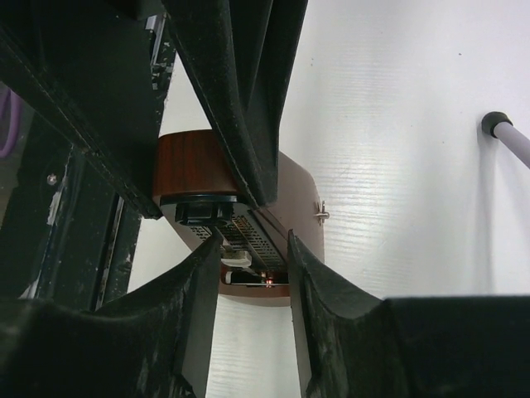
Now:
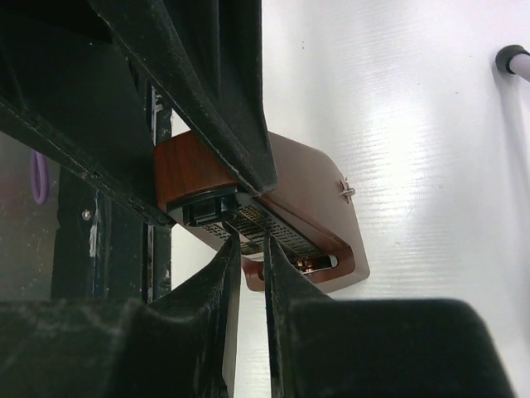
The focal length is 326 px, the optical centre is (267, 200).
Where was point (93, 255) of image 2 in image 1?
[50, 223]
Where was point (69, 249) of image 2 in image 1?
[24, 211]
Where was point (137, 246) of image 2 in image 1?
[101, 223]
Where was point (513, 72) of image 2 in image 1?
[495, 136]
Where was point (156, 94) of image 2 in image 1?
[154, 72]
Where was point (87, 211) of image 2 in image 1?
[53, 176]
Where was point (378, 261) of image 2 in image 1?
hidden
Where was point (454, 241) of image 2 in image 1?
[416, 278]
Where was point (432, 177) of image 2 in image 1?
[408, 214]
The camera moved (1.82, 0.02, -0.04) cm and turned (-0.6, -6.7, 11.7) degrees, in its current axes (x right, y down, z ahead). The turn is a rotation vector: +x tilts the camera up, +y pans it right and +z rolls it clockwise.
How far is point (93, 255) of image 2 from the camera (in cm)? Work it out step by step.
Match in image 1: (50, 223)
Lens distortion: small
Without the rotation = (50, 223) rotated by (0.6, 6.7, -11.7) degrees = (109, 255)
Disparity in x = 109 - 93 = 16 px
Pixels from centre = 109 - 267 = -158 px
Depth = (focal length * move right - pixels from centre * move ahead) / disparity = (326 * 1.82 - (-158) * (-0.04)) / 16 = (593.32 - 6.32) / 16 = 587 / 16 = 36.7 cm
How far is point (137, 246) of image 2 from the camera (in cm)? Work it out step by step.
Match in image 1: (101, 223)
Lens distortion: small
Without the rotation = (101, 223) rotated by (0.6, 6.7, -11.7) degrees = (154, 246)
Disparity in x = 154 - 137 = 17 px
Pixels from centre = 154 - 267 = -113 px
Depth = (focal length * move right - pixels from centre * move ahead) / disparity = (326 * 1.82 - (-113) * (-0.04)) / 17 = (593.32 - 4.52) / 17 = 588.8 / 17 = 34.6 cm
